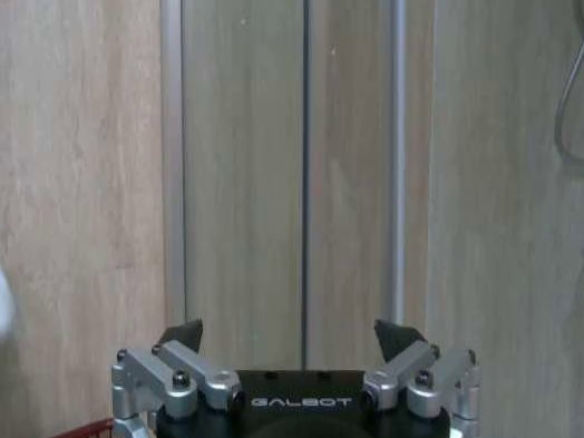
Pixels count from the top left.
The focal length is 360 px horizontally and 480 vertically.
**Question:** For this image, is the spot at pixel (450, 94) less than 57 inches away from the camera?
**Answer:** yes

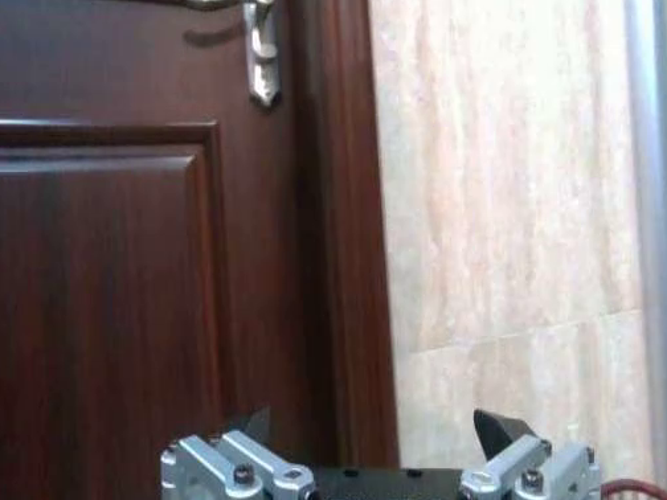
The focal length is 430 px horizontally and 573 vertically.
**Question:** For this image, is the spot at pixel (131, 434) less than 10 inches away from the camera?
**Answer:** no

